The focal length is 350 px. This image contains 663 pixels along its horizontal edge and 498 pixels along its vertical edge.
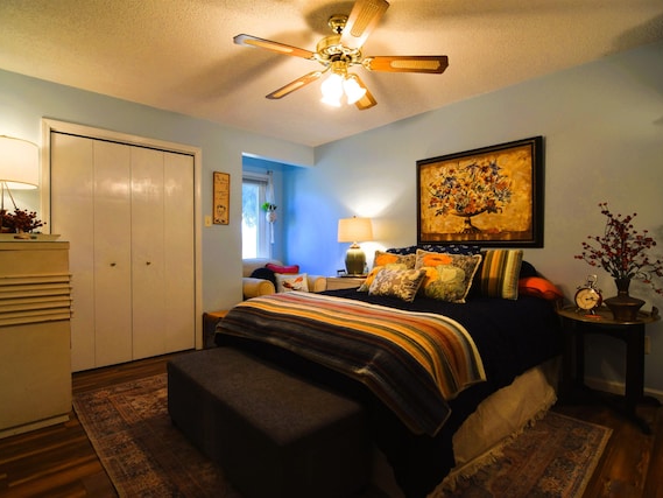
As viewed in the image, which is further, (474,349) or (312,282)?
(312,282)

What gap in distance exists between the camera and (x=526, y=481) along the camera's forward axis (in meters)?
1.58

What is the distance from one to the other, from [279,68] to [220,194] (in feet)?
5.18

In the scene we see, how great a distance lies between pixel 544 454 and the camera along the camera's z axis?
1.79 metres

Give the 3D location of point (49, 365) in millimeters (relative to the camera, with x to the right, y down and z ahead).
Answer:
(-1675, 691, 2038)

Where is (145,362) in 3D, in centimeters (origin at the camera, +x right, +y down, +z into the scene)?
(-169, 102, 314)

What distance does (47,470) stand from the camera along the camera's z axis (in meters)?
1.63

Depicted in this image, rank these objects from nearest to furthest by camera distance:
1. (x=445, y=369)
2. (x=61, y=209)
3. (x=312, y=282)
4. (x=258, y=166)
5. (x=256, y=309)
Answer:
(x=445, y=369) → (x=256, y=309) → (x=61, y=209) → (x=312, y=282) → (x=258, y=166)

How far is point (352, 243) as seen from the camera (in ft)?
13.9

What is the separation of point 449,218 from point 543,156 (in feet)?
2.90

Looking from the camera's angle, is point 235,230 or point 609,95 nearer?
point 609,95

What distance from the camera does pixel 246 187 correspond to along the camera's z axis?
507 centimetres

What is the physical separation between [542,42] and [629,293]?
176 centimetres

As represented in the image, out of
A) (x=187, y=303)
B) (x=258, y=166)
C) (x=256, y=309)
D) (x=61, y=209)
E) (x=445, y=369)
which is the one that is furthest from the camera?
(x=258, y=166)

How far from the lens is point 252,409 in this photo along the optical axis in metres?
1.39

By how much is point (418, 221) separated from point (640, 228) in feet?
5.45

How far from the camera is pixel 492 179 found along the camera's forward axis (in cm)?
304

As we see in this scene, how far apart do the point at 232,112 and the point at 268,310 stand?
2.20 m

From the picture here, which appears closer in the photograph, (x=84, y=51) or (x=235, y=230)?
(x=84, y=51)

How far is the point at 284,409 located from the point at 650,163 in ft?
8.96

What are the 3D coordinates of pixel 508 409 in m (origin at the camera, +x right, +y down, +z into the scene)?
(0.96, 0.87, 1.93)

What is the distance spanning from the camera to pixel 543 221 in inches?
110

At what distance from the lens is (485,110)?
3.09 m
